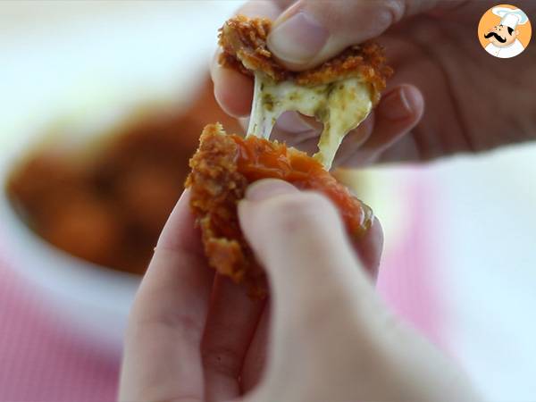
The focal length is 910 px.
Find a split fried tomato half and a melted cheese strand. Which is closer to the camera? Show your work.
Split fried tomato half: at (230, 185), depth ≈ 18.3 cm
Melted cheese strand: at (313, 104), depth ≈ 22.0 cm
Depths: 18.3 < 22.0
Closer: split fried tomato half
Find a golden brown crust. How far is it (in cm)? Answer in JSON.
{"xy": [260, 58], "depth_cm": 22.0}
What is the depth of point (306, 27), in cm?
22.8
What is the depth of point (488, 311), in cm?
31.1
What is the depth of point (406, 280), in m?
0.320
